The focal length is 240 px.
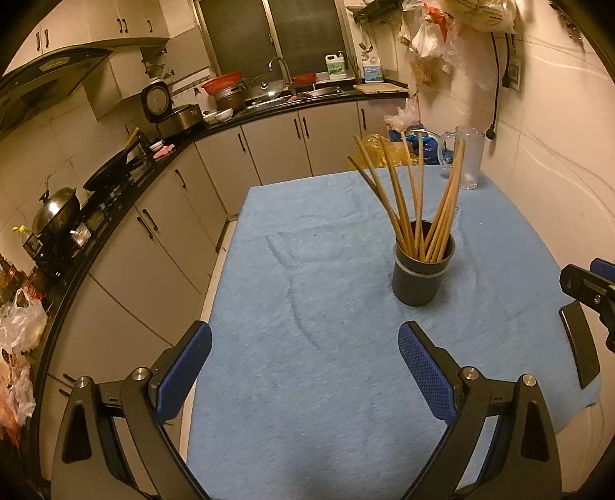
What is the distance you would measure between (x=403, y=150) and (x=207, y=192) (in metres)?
1.26

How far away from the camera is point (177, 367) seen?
0.242 ft

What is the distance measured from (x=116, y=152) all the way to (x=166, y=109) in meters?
0.47

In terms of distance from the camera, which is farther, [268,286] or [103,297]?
[103,297]

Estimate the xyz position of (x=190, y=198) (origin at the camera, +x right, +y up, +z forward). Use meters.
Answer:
(-0.698, 0.353, 1.294)

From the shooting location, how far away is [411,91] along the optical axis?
104.2 centimetres

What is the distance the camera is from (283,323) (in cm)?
34.7

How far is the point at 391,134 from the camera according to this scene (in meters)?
1.00

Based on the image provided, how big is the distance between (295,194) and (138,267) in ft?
2.46

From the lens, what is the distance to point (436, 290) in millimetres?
305

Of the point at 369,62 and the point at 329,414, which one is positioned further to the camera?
the point at 369,62

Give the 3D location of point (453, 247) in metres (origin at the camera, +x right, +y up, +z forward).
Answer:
(0.188, 0.011, 0.258)

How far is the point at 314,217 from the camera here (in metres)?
0.51

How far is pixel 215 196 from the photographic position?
5.311 ft

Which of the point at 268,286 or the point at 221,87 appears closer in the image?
the point at 268,286

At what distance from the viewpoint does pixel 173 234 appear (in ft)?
3.61

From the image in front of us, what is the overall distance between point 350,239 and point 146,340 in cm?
91.5

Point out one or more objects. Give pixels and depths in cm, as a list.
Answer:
- fanned wooden chopsticks [415, 193]: 28.6 cm
- blue-covered table [300, 270]: 41.3 cm
- dark cup [421, 270]: 26.4 cm
